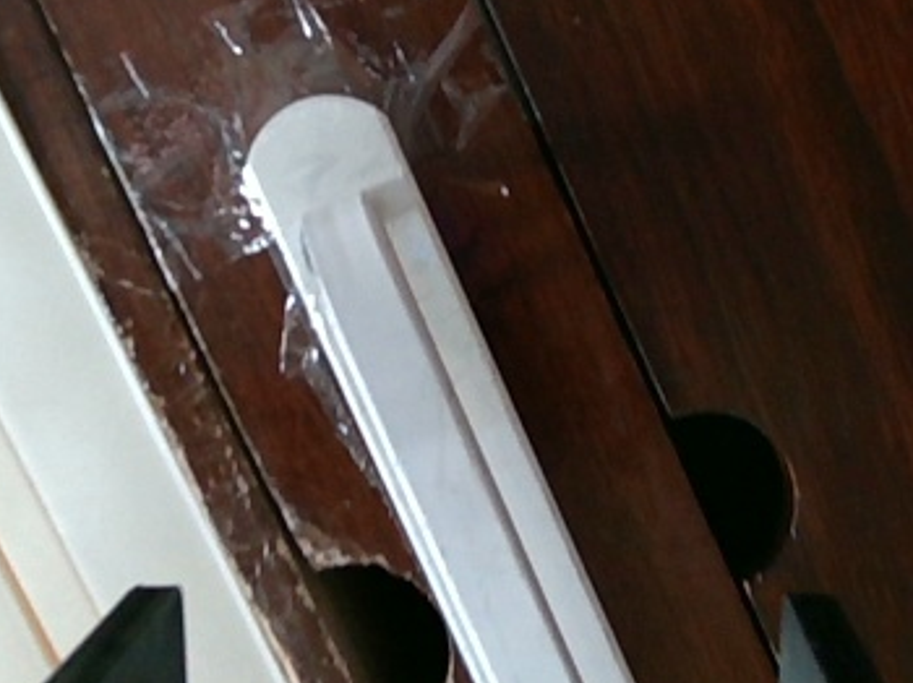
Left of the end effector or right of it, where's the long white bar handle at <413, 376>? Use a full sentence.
The long white bar handle at <413, 376> is positioned to the gripper's left.
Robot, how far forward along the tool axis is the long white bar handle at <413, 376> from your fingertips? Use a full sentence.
Depth-wise, along the approach, the long white bar handle at <413, 376> lies in front of the fingers by 2 cm.
